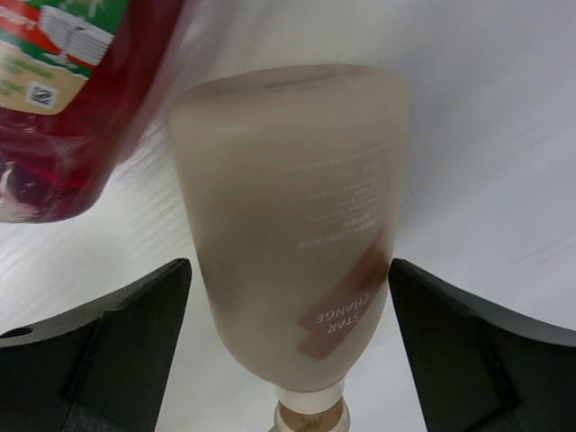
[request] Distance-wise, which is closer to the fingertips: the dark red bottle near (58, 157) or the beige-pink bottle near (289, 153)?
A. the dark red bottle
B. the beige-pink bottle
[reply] B.
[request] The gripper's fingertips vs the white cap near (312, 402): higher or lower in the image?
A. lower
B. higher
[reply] B.
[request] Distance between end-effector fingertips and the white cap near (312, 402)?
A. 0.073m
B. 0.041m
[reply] A.
